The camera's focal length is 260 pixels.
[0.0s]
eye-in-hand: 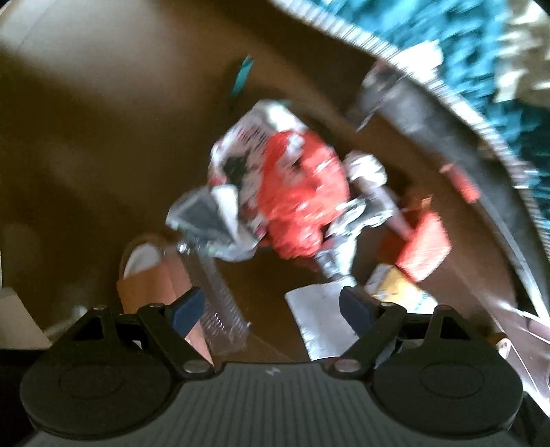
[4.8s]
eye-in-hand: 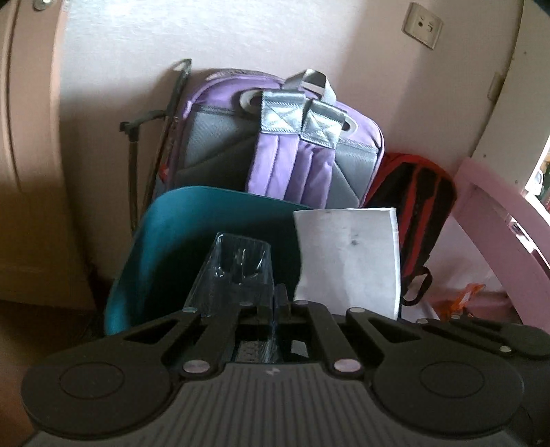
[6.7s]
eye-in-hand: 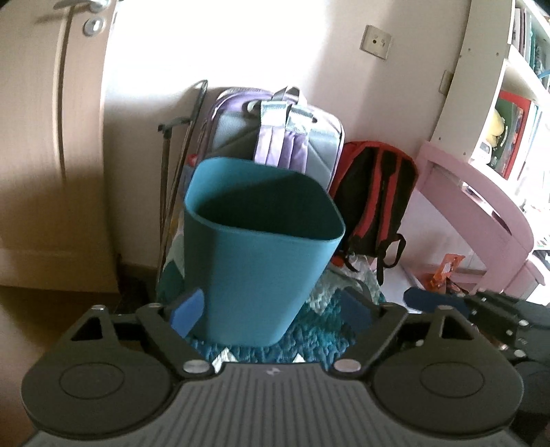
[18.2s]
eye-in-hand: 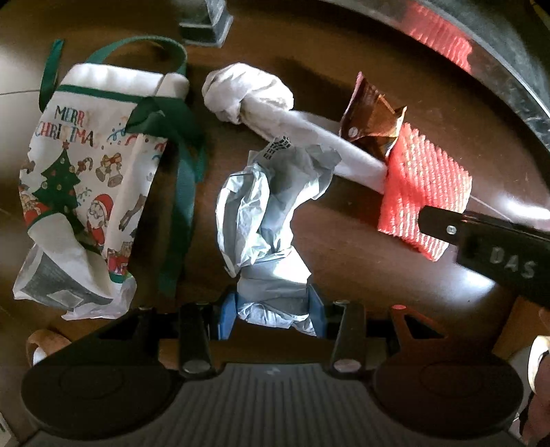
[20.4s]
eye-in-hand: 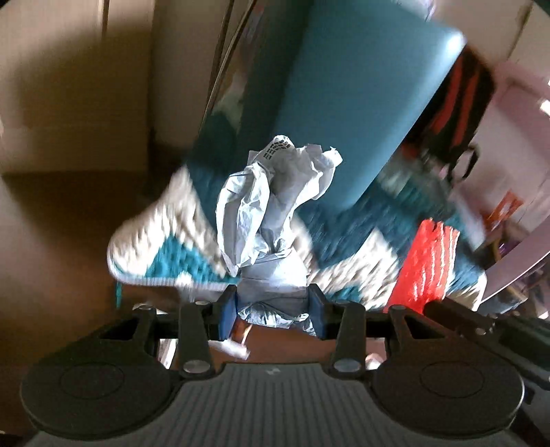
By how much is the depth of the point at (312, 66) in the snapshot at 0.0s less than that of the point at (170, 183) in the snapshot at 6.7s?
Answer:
0.352m
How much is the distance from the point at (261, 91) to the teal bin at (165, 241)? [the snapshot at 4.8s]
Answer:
0.205m
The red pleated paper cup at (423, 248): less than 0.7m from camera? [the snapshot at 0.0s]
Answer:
yep
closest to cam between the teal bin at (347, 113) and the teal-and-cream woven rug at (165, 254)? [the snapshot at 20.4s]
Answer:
the teal bin
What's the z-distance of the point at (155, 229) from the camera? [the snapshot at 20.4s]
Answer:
0.311m
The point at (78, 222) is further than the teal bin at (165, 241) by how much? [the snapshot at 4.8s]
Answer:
0.327m
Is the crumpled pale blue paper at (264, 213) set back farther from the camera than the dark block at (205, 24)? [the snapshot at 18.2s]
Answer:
nope
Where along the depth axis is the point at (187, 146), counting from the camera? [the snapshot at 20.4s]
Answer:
0.838m
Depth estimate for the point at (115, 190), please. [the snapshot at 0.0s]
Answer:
0.359m
